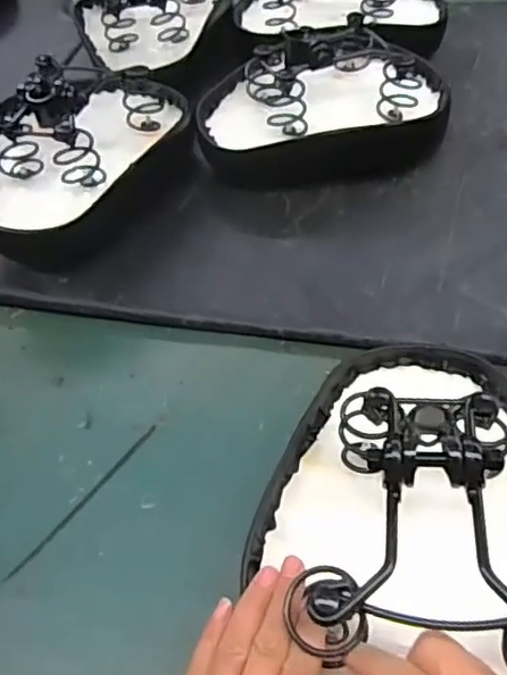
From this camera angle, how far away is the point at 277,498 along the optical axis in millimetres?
427

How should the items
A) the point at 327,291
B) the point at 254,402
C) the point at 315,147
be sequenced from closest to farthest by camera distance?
the point at 254,402 < the point at 327,291 < the point at 315,147

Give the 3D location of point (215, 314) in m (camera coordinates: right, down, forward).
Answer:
(-0.035, -0.023, 0.612)

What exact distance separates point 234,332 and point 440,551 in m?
0.272

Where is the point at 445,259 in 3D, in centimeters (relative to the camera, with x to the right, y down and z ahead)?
(18.6, -7.6, 62.2)

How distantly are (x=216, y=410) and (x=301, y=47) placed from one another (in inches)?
15.13

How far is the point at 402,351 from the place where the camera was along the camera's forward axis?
510 mm

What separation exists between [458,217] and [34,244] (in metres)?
0.427

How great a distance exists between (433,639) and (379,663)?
0.101ft

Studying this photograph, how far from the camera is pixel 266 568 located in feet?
1.295

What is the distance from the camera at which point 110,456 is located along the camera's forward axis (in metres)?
0.540

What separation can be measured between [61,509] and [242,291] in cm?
25.1

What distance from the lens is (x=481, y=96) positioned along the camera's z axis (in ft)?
2.586

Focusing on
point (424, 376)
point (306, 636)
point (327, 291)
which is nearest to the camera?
point (306, 636)

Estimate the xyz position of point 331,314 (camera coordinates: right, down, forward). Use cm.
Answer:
(7.3, -2.2, 60.0)

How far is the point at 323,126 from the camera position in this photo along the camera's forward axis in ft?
2.279

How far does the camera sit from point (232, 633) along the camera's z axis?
372mm

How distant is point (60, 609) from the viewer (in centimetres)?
46.3

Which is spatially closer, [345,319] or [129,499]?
[129,499]

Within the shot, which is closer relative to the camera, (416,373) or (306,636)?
(306,636)

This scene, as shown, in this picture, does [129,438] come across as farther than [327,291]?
No

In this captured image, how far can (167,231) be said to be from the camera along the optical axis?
2.179 ft
